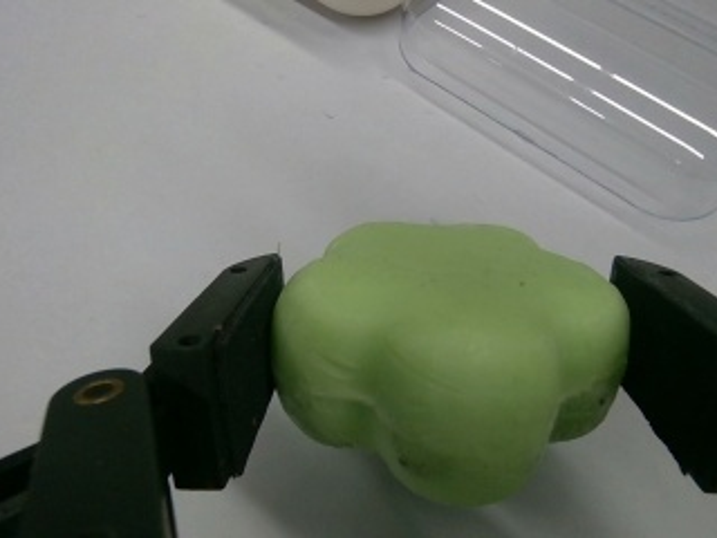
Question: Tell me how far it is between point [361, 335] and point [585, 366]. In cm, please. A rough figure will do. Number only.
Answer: 4

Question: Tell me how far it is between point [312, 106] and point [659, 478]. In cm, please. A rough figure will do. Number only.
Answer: 16

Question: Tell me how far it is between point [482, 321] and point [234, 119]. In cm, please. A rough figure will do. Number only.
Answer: 13

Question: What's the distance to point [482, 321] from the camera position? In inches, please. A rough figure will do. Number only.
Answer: 3

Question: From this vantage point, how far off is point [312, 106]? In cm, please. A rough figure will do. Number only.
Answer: 17

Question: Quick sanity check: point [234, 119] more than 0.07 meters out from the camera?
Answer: Yes.

